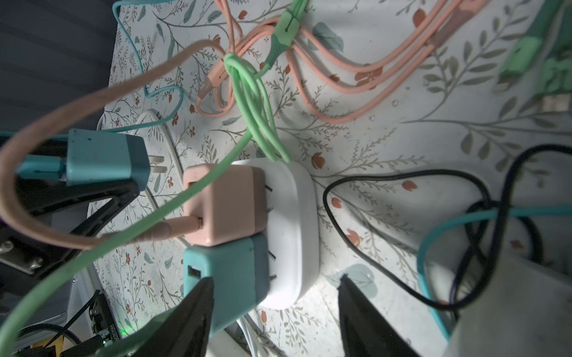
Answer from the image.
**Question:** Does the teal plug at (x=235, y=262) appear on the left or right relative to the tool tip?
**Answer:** Left for the teal plug at (x=235, y=262).

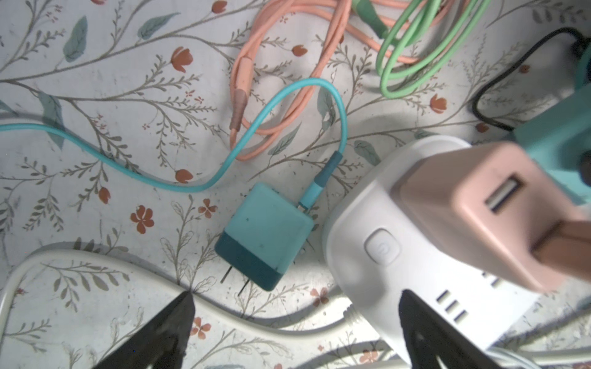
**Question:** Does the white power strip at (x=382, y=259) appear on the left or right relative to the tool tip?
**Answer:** Right for the white power strip at (x=382, y=259).

